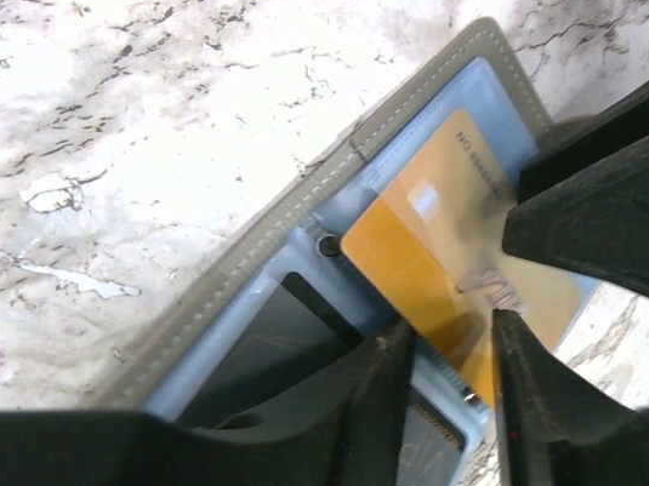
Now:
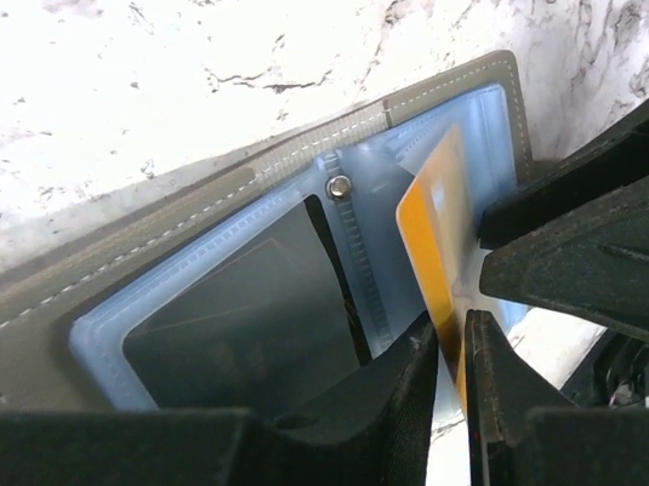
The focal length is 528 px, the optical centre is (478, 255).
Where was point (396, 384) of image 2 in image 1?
on the gripper
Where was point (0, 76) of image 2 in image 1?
[142, 185]
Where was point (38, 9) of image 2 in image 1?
[169, 130]
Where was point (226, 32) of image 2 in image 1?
[312, 125]
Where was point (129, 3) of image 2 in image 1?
[234, 114]
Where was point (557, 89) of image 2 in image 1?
hidden
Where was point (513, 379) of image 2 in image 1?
on the gripper
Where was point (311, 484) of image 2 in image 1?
on the gripper
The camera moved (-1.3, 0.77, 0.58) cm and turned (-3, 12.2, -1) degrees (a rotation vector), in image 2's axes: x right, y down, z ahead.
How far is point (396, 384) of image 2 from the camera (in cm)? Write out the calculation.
In image 1: it moves with the camera, so can't triangulate
Depth ≈ 8.9 cm
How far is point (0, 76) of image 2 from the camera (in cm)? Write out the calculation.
In image 1: (142, 185)
Lens distortion: small
Without the rotation = (142, 185) rotated by (3, -12.2, 1) degrees = (-47, 133)
Shift in y = 133 − 76 = 57 px
Pixels from centre = 133 − 255 = -122 px
Depth = (focal length × move down − pixels from centre × move ahead) / shift = (528 × 0.77 − (-122) × 0.58) / 57 = (406.56 − (-70.76)) / 57 = 477.32 / 57 = 8.4 cm
